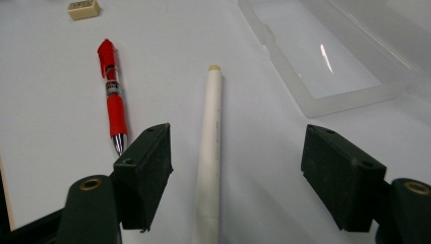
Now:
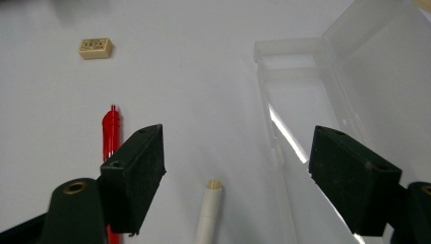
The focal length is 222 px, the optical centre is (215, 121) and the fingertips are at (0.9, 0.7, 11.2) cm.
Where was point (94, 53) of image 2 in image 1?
[82, 11]
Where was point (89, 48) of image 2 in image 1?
[78, 7]
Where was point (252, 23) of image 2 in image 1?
out of view
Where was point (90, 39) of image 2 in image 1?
[78, 2]
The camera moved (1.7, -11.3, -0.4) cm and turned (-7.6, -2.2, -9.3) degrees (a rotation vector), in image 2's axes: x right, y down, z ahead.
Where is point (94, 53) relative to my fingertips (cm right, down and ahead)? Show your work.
In image 1: (82, 11)
Lens distortion: small
With the camera's turn undone = (82, 11) rotated by (7.6, 2.2, 9.3) degrees = (106, -47)
Shift in y = -47 - 53 = -100 px
Pixels from centre = -47 - 121 = -168 px
Depth = (focal length * move down - pixels from centre * move ahead) / shift = (222 * (-11.3) - (-168) * (-0.4)) / (-100) = (-2508.6 - 67.2) / (-100) = -2575.8 / (-100) = 25.8 cm
Right of the camera: about -14.2 cm
Down from the camera: about -8.0 cm
Offset = (right, down, depth) - fingertips = (-14.2, -8.0, 25.8) - (0.9, 0.7, 11.2) = (-15.1, -8.7, 14.6) cm
If I closed now, would that point be between the fingertips? no
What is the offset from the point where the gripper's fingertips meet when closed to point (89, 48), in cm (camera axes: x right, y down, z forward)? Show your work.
In image 1: (78, 7)
Lens distortion: small
With the camera's turn undone = (78, 7) rotated by (7.6, 2.2, 9.3) degrees = (102, -52)
Shift in y = -52 - 48 = -100 px
Pixels from centre = -52 - 121 = -173 px
Depth = (focal length * move down - pixels from centre * move ahead) / shift = (222 * (-11.3) - (-173) * (-0.4)) / (-100) = (-2508.6 - 69.2) / (-100) = -2577.8 / (-100) = 25.8 cm
Right of the camera = (x - centre x) * depth / focal length = (89 - 215) * 25.8 / 222 = -14.6 cm
Down from the camera = (y - centre y) * depth / focal length = (48 - 121) * 25.8 / 222 = -8.5 cm
Offset = (right, down, depth) - fingertips = (-14.6, -8.5, 25.8) - (0.9, 0.7, 11.2) = (-15.5, -9.2, 14.6) cm
If I closed now, would that point be between the fingertips? no
